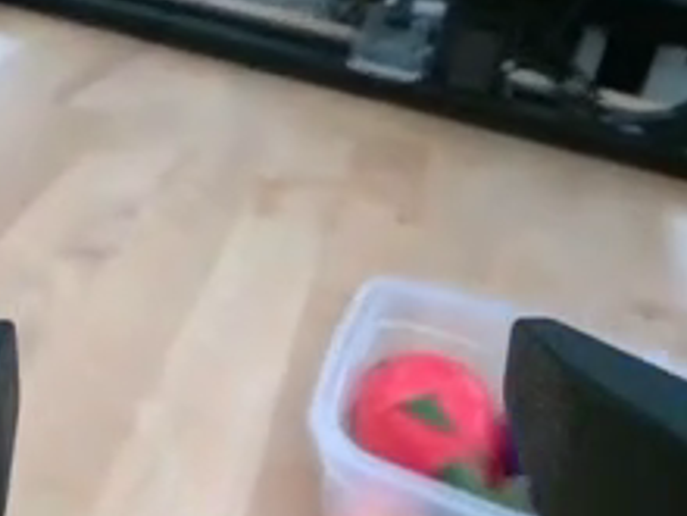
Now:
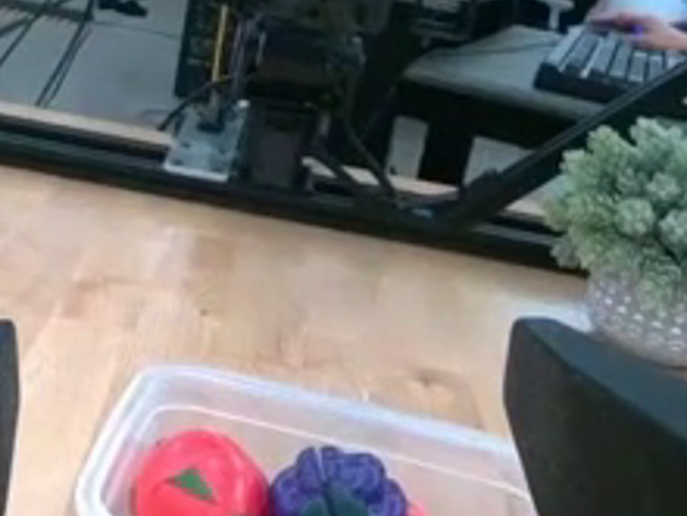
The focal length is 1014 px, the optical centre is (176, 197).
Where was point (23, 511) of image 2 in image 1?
[230, 420]
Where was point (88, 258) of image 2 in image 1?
[278, 155]
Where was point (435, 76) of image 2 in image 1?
out of view
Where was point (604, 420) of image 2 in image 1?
on the gripper
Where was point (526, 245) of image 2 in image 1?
out of view
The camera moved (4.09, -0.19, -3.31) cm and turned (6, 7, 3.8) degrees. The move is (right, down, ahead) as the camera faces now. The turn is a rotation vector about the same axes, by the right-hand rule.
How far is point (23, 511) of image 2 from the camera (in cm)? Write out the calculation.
Match in image 1: (230, 420)
Lens distortion: small
Without the rotation = (230, 420) rotated by (-6, -7, -3.8) degrees = (124, 534)
Disparity in x = 124 − 23 = 101 px
Pixels from centre = 124 − 176 = -52 px
Depth = (focal length × move right − pixels from centre × move ahead) ÷ disparity = (1014 × 4.09 − (-52) × (-3.31)) ÷ 101 = (4147.26 − 172.12) ÷ 101 = 3975.14 ÷ 101 = 39.4 cm
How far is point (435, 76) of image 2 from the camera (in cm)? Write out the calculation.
Match in image 1: out of view, so can't triangulate
Estimated depth ≈ 108.6 cm
